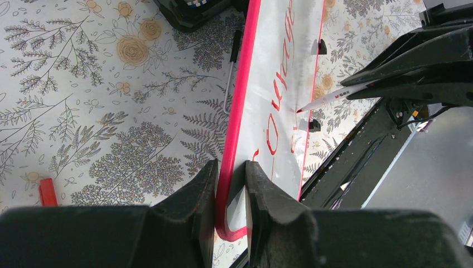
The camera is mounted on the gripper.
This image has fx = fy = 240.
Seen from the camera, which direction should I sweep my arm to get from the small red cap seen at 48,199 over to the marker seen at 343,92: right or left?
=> Right
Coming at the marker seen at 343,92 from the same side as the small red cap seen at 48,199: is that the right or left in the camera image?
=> Left
